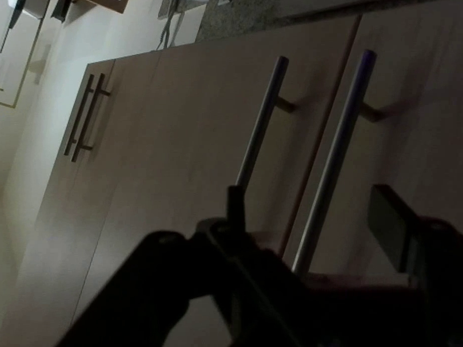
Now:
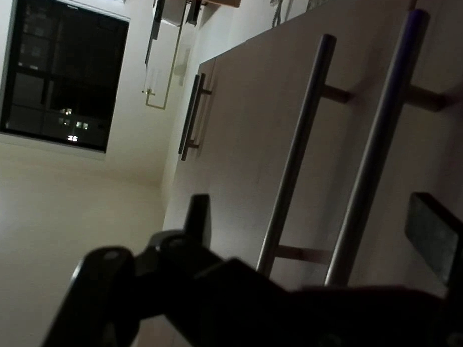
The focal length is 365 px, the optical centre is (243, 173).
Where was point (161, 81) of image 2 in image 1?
[12, 76]
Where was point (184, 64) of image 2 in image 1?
[43, 61]
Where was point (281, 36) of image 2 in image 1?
[211, 50]
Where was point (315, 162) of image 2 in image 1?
[261, 160]
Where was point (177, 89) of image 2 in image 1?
[32, 87]
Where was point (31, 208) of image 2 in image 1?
out of view
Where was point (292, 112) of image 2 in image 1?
[230, 118]
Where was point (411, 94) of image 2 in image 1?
[362, 108]
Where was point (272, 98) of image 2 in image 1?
[203, 104]
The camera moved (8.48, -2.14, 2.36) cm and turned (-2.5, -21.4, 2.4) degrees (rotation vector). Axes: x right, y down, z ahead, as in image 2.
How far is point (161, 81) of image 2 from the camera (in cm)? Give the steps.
Match in image 1: (12, 76)
Lens distortion: small
Corrected for the turn = (12, 76) rotated by (2.5, 21.4, -2.4) degrees = (168, 80)
Disparity in x = 168 - 161 = 7 px, too small to triangulate
Estimated depth ≈ 451.5 cm
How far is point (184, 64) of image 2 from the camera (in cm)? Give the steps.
Match in image 1: (43, 61)
Lens distortion: small
Corrected for the turn = (43, 61) rotated by (2.5, 21.4, -2.4) degrees = (191, 63)
Disparity in x = 191 - 184 = 7 px, too small to triangulate
Estimated depth ≈ 452.6 cm
